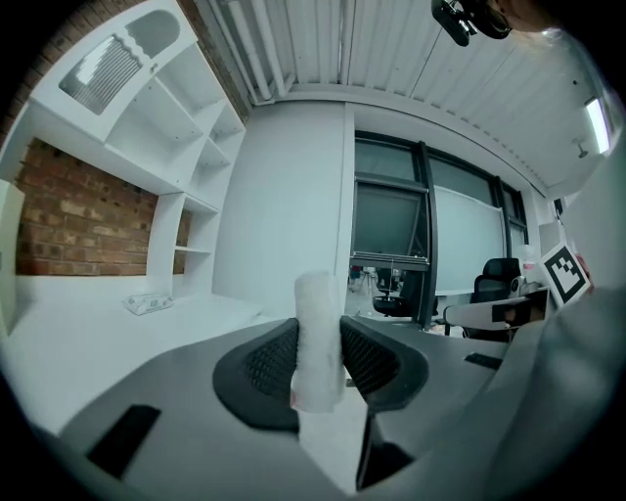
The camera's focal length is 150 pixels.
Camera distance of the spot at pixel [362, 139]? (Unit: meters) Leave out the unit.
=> 1.55
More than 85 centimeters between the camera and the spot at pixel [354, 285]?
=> yes
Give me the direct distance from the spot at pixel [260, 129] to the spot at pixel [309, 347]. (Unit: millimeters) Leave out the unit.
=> 1752
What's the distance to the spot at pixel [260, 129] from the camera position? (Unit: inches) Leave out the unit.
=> 47
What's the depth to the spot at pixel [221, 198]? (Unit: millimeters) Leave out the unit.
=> 786
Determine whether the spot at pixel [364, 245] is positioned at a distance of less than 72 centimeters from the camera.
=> no
